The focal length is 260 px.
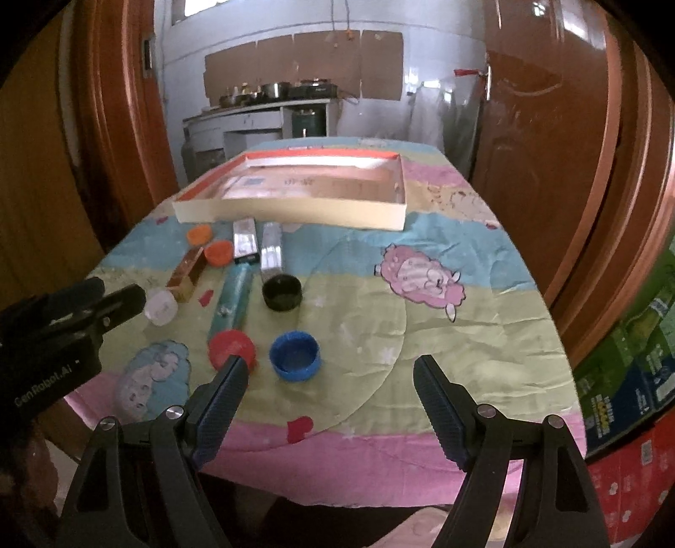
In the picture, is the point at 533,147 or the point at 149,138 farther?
the point at 533,147

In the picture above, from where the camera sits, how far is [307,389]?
5.74 inches

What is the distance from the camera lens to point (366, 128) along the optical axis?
6.149ft

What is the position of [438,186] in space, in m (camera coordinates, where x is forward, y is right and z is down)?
(0.376, 0.172, -0.166)

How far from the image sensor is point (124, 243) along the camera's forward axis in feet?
0.935

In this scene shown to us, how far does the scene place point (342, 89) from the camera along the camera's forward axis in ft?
5.561

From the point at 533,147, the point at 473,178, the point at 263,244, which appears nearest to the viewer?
the point at 263,244

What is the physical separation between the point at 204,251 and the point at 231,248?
2.9 centimetres

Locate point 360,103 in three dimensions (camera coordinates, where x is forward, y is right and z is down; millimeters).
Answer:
(1737, 231, -1530)

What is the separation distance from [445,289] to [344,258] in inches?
3.71

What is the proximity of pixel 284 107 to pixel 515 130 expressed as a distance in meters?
1.494

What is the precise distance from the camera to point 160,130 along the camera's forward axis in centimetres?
32.6

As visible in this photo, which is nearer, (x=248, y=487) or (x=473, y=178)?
(x=248, y=487)

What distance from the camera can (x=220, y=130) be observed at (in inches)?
63.31

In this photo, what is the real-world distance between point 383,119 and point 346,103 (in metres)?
0.334

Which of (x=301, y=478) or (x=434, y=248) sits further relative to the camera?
(x=434, y=248)

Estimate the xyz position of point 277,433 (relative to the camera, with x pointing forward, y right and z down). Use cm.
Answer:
(12.6, -3.0, 8.0)

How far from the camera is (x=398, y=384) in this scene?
5.76 inches

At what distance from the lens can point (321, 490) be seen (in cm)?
10.3

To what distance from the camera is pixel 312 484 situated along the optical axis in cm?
10.6

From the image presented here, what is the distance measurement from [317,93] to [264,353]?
179.8 cm

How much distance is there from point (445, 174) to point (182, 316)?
19.07 inches

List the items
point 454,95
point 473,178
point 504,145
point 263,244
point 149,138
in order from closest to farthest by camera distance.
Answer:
1. point 263,244
2. point 149,138
3. point 504,145
4. point 473,178
5. point 454,95
